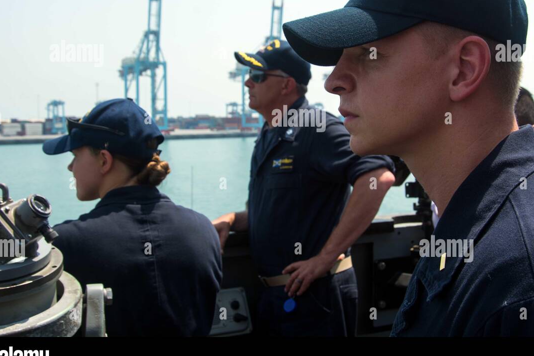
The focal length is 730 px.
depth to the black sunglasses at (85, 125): 6 feet.
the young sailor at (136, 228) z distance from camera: 5 feet.
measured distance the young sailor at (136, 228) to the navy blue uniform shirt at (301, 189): 2 feet.
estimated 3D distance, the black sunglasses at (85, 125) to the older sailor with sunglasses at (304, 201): 2 feet.
